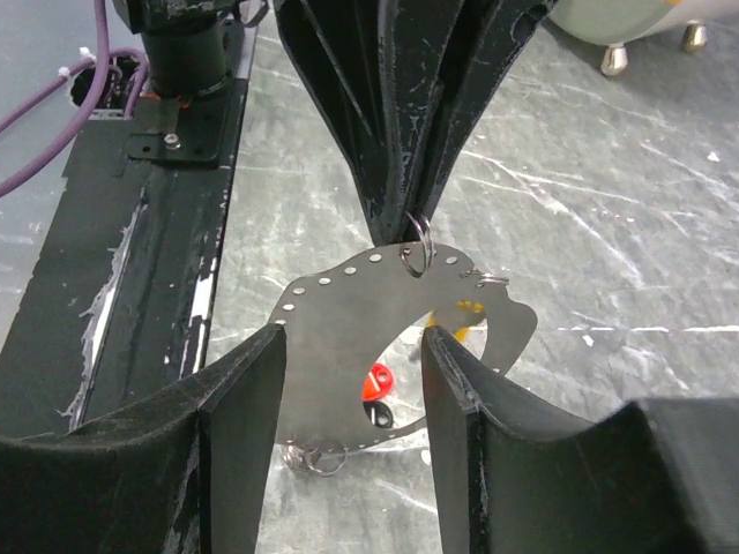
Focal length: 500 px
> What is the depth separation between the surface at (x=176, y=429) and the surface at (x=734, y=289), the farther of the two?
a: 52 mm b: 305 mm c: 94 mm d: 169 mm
b
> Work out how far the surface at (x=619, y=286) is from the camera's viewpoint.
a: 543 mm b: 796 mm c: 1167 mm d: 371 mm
d
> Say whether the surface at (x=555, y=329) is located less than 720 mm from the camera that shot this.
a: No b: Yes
b
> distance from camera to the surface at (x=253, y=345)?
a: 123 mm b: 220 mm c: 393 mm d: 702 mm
a
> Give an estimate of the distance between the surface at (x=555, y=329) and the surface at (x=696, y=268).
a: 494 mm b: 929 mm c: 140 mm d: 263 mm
c
